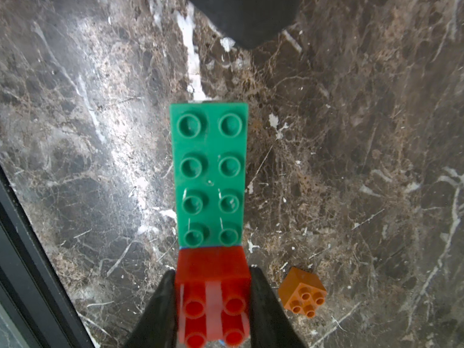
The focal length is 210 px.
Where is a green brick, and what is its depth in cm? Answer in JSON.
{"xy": [208, 127], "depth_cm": 8.3}
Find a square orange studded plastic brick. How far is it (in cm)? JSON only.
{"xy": [302, 292], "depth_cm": 19.1}
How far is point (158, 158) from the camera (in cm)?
16.7
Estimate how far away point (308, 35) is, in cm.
14.7
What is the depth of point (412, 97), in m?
0.17
